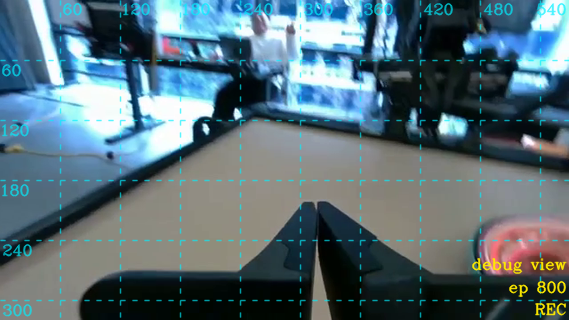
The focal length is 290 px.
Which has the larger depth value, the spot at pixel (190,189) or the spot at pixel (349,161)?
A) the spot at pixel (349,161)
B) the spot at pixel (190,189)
A
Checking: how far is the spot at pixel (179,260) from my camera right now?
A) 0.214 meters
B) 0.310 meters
B
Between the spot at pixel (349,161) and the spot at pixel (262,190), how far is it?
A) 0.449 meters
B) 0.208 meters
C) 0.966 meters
B
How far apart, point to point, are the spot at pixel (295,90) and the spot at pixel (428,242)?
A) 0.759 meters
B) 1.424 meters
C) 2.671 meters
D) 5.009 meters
C
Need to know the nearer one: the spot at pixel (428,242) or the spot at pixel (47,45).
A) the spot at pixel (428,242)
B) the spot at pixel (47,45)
A
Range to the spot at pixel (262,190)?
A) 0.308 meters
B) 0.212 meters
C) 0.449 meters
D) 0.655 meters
C
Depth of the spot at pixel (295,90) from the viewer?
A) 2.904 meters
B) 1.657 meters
A
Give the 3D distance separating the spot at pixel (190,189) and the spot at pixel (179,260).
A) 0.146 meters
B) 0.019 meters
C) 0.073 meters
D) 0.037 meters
A
